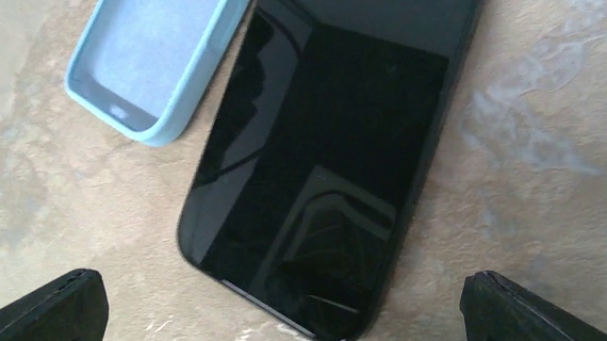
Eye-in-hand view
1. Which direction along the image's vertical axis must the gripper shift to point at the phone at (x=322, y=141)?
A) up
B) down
A
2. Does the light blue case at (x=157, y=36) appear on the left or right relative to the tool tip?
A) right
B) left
B
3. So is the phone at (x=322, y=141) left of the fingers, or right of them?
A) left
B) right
B
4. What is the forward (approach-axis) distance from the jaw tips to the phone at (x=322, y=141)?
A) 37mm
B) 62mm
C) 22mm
A
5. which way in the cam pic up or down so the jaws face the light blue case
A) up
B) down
A
